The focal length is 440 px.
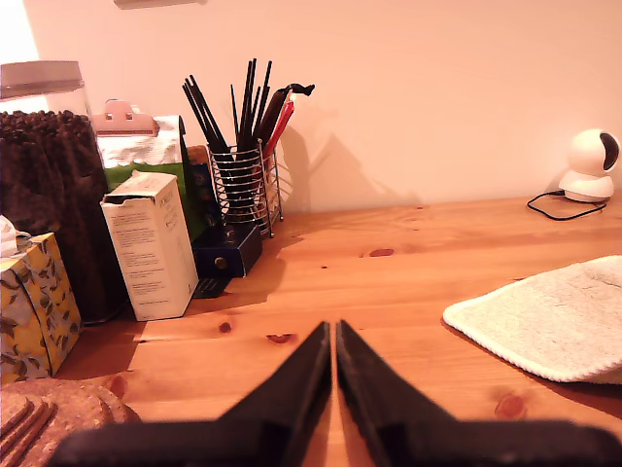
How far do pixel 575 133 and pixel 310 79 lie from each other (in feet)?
1.600

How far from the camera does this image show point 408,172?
33.33 inches

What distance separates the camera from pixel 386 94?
0.798 meters

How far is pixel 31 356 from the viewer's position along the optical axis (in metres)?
0.417

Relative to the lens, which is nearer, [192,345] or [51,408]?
[51,408]

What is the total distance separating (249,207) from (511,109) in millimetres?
498

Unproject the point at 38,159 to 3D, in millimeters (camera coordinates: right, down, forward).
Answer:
(-287, -84, 447)

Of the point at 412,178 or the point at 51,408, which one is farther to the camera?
the point at 412,178

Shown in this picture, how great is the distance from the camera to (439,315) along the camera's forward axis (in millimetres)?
454

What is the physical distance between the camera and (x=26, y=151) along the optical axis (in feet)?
1.448

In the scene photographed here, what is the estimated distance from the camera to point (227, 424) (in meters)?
0.058

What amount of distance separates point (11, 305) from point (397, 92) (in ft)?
2.169

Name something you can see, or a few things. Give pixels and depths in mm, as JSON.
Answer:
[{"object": "tea towel", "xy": [543, 317], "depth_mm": 430}]

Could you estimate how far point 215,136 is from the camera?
27.42 inches

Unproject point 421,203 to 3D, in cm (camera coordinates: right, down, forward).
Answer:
(19.6, -7.6, 86.6)

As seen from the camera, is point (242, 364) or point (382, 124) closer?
point (242, 364)

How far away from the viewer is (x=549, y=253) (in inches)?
21.69

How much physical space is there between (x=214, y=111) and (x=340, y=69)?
0.805 feet
